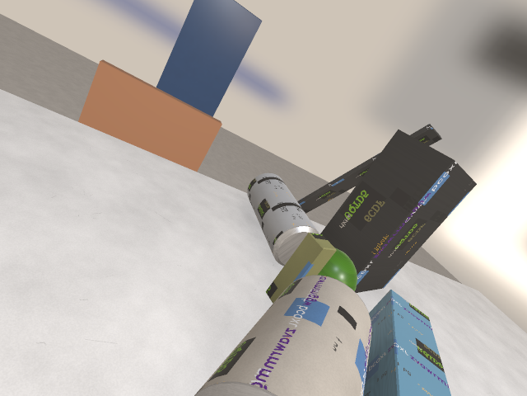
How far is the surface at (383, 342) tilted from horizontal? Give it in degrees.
~90 deg

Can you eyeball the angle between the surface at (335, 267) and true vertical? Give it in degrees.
~47 deg

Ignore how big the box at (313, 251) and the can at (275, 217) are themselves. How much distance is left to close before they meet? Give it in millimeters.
~38mm

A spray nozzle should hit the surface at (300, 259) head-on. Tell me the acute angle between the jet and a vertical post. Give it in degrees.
~90 deg

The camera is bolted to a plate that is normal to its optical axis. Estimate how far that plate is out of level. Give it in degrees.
~72 deg

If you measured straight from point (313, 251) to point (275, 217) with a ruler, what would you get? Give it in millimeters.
~93mm

